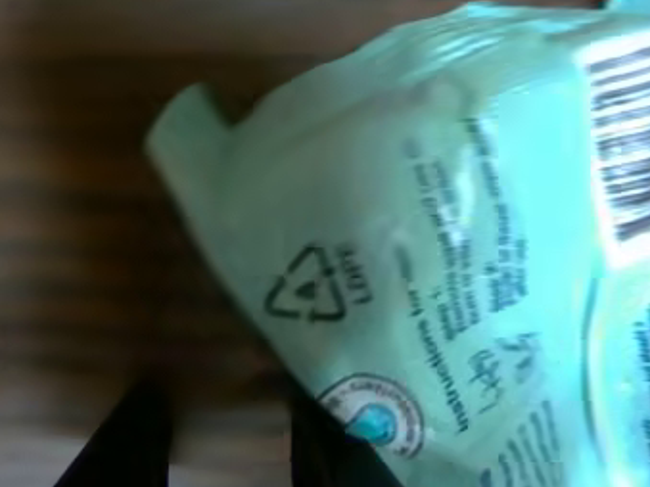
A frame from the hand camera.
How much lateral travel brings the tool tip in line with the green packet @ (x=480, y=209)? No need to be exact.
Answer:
Around 1in right.
